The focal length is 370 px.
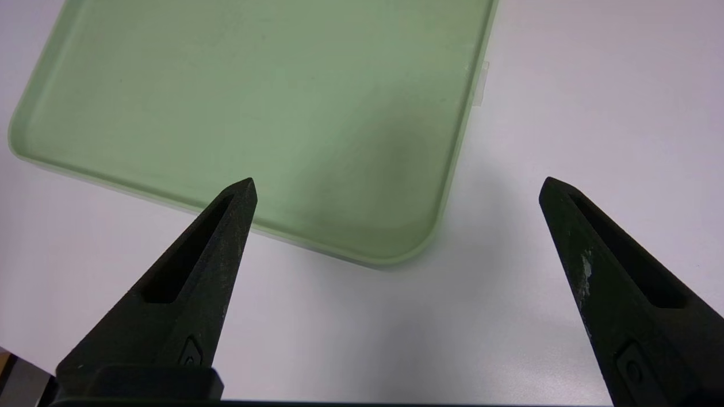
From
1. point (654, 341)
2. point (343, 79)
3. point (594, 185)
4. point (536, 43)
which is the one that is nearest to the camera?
point (654, 341)

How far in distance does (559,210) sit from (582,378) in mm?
124

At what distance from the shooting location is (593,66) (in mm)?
214

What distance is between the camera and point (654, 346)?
2.63 inches

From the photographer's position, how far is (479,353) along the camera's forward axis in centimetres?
19.7

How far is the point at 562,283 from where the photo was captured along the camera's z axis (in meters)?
0.193

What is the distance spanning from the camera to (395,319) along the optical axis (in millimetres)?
213

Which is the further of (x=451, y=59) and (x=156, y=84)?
(x=156, y=84)

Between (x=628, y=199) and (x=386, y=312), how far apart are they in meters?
0.144

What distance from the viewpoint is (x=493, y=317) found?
19.9 cm

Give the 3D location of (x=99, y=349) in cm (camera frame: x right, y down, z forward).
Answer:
(-4.4, 2.5, 6.2)

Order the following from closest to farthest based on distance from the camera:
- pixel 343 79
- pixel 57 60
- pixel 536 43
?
pixel 536 43
pixel 343 79
pixel 57 60

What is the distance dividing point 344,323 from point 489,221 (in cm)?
10.3

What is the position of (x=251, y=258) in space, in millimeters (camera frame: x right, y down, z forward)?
(-74, 36, 247)

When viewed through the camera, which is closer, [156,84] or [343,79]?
[343,79]

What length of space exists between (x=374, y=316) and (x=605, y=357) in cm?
14.6

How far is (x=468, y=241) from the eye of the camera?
0.211 m

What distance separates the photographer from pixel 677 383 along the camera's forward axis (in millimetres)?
61

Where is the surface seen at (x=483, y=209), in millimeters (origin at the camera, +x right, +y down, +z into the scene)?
(70, 4, 213)

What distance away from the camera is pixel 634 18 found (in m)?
0.214

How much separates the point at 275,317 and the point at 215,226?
0.151 metres

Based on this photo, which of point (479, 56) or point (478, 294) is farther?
point (479, 56)

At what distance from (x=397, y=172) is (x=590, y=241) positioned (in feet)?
0.488
